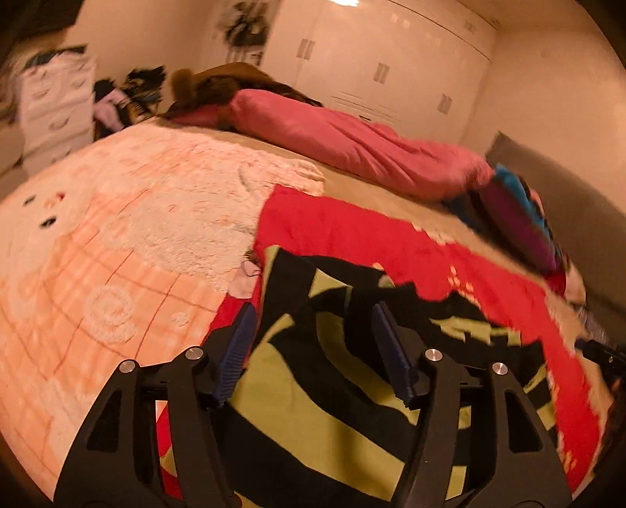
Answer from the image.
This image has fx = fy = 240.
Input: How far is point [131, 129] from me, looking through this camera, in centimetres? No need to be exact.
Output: 56 cm.
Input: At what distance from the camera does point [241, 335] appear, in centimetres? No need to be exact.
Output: 9 cm.
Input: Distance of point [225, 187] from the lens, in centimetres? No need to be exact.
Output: 41 cm.
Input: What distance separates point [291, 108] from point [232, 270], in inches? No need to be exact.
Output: 27 in.
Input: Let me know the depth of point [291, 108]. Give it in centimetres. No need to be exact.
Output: 72 cm.
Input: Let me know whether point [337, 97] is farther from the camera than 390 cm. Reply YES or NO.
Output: NO.
